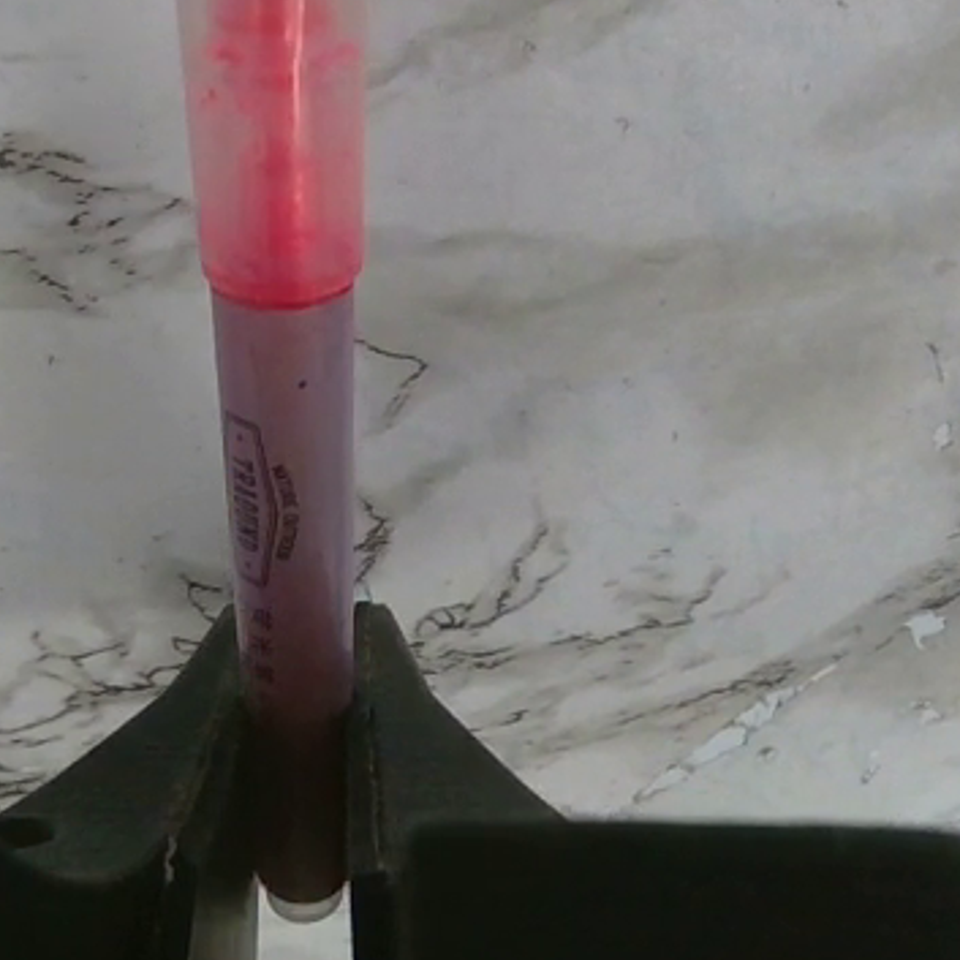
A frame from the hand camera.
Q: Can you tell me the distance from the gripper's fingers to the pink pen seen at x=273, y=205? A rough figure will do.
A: 9 cm
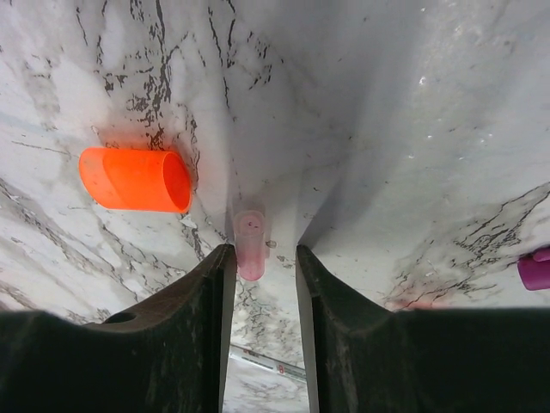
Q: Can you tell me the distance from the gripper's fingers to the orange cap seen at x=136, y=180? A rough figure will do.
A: 6 cm
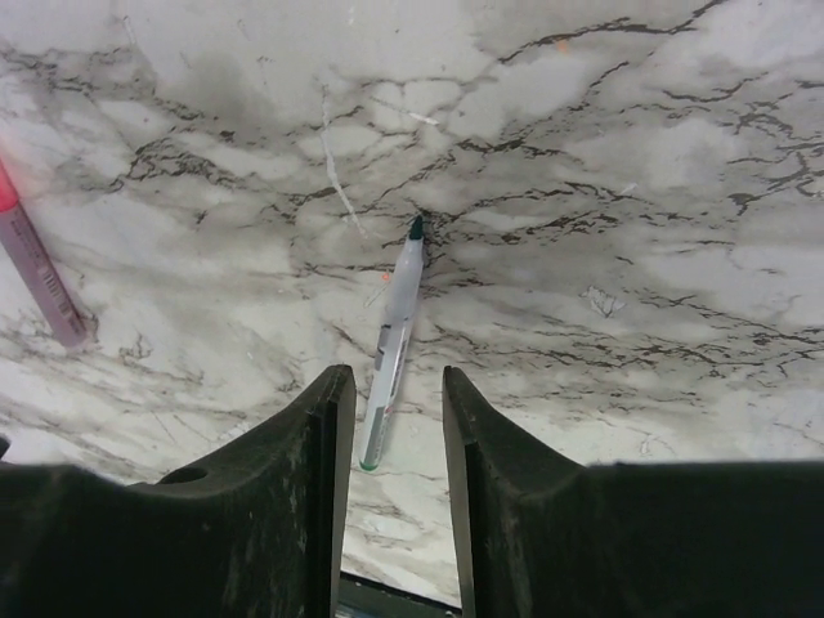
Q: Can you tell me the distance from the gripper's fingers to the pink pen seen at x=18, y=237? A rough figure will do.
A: 17 cm
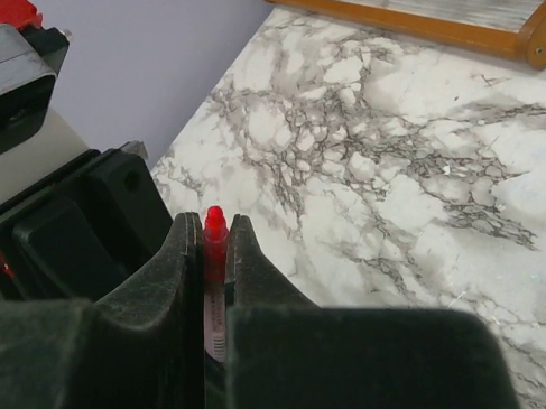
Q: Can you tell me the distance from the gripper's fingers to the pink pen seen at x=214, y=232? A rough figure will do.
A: 3 cm
